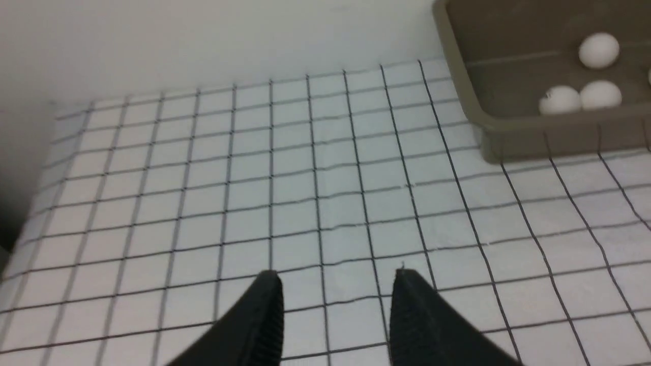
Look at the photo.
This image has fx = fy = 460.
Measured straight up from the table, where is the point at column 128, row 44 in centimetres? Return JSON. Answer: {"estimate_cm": 7.5}
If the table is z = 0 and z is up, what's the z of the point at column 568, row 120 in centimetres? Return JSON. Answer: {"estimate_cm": 8.4}
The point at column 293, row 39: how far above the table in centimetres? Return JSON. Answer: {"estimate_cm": 5.3}
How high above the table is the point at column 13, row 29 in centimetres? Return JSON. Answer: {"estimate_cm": 11.4}
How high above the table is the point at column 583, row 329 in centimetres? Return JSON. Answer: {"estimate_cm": 0.0}
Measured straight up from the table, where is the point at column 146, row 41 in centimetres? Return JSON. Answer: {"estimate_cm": 7.5}
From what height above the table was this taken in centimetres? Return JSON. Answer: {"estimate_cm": 37.0}
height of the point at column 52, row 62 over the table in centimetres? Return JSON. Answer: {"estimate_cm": 6.6}
